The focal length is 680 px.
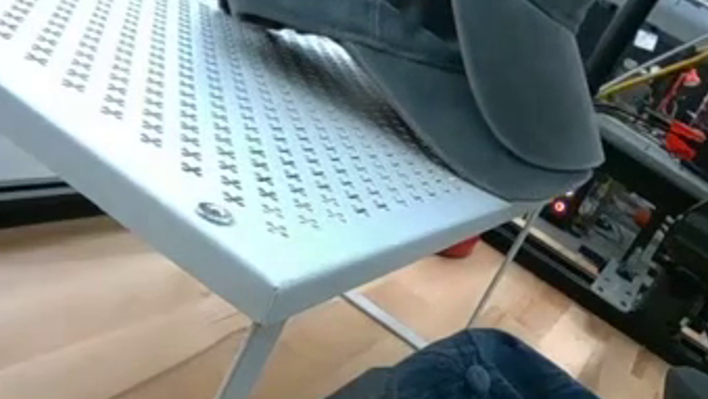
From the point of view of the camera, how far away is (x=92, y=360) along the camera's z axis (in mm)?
358

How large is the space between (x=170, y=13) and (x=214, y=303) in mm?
179

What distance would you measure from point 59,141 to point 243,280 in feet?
0.21

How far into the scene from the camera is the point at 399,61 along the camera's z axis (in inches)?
13.13

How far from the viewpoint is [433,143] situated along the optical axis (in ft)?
1.07

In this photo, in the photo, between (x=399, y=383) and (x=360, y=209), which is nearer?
(x=360, y=209)

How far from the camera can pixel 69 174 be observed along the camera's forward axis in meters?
0.19

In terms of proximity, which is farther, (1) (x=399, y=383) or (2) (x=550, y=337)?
(2) (x=550, y=337)

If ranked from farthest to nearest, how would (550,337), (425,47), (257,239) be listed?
(550,337), (425,47), (257,239)

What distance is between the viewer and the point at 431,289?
0.62 m

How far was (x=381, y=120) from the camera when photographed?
1.170 ft

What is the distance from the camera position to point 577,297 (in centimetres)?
74.7

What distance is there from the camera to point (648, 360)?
0.67m

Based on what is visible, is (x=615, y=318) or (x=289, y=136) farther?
(x=615, y=318)

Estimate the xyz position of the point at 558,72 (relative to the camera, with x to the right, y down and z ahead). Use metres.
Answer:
(0.104, -0.065, 0.340)

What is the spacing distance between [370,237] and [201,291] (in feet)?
0.85

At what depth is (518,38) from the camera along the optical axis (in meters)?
0.33

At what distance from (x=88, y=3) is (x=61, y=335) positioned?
16.6 cm

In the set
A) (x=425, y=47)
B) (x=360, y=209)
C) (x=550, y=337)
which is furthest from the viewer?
(x=550, y=337)

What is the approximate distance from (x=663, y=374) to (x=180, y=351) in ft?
1.65

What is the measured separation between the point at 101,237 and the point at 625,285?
0.60 meters

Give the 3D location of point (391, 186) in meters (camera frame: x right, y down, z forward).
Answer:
(0.016, -0.005, 0.270)

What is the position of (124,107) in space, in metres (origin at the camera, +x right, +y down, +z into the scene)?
(-0.068, -0.027, 0.223)
